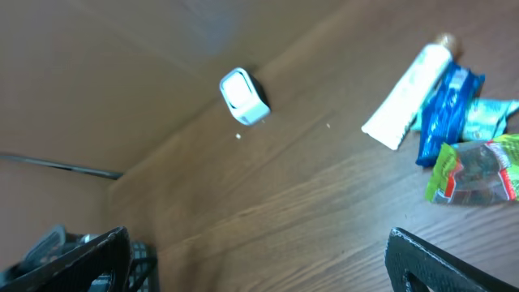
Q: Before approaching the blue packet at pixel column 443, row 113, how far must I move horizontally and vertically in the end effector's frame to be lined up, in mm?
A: right 294, down 56
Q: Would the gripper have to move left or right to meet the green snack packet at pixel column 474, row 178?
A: right
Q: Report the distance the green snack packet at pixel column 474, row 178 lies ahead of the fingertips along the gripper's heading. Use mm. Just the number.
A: 246
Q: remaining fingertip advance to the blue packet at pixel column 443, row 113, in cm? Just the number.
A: 32.7
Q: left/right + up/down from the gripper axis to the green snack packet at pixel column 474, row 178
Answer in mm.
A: right 307, down 126
